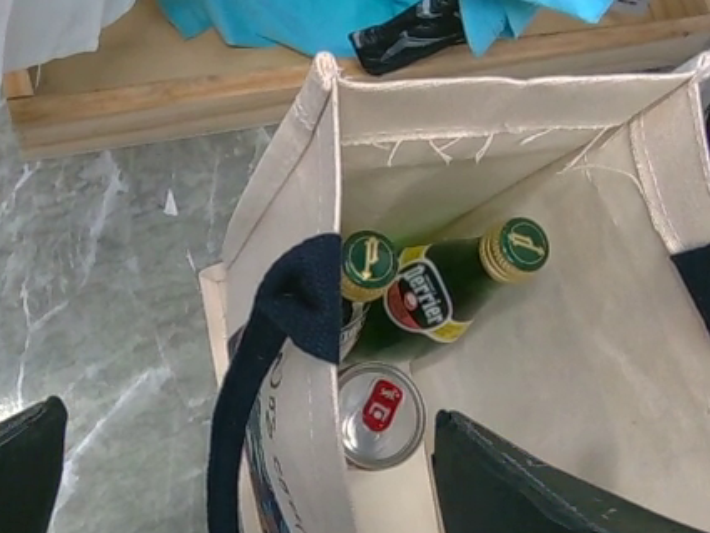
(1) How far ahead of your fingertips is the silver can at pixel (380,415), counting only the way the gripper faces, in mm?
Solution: 93 millimeters.
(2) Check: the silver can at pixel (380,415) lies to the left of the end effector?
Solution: No.
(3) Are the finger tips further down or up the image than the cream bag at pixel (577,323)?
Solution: Down.
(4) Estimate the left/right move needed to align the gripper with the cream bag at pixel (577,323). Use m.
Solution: 0.150 meters to the right.
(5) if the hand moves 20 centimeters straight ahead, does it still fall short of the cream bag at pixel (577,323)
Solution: No.
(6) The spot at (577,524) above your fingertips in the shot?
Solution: No.
